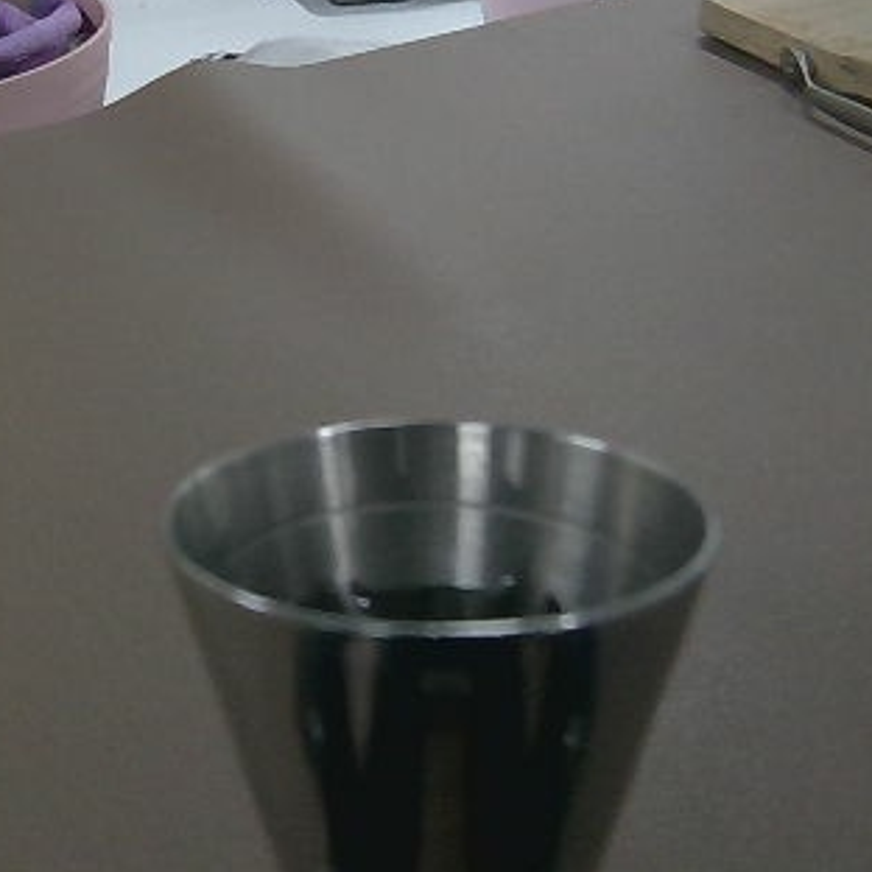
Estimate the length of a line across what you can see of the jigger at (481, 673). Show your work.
Physical size ~ 6.0 cm
Edges: (211, 673), (666, 673)
Size in pixels = 666 - 211 = 455 px
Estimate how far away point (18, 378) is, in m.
0.378
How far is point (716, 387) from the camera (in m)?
0.350
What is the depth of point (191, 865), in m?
0.235
